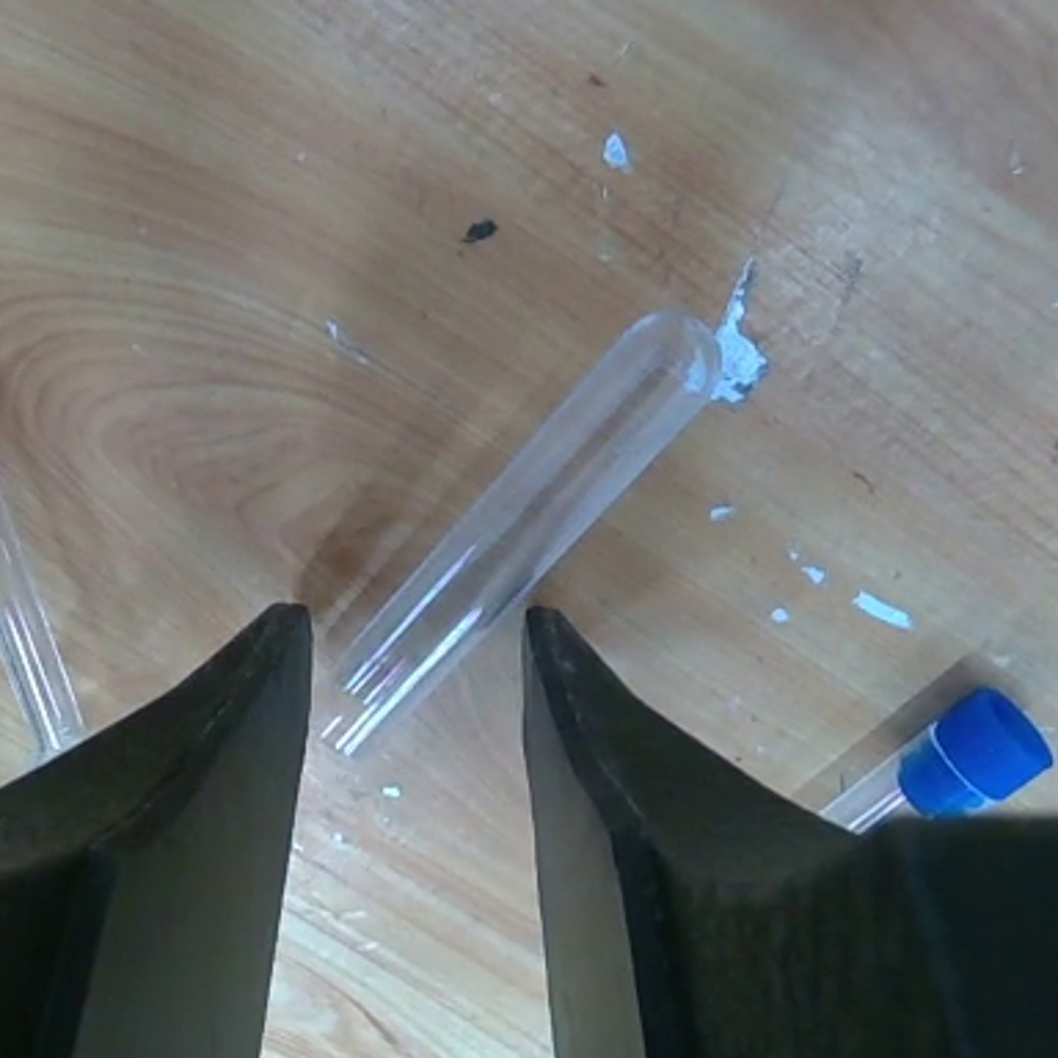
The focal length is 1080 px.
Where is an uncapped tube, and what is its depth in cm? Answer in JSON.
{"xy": [538, 516], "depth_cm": 14.2}
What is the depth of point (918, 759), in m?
0.147
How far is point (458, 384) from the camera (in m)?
0.134
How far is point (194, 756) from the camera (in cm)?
9.1
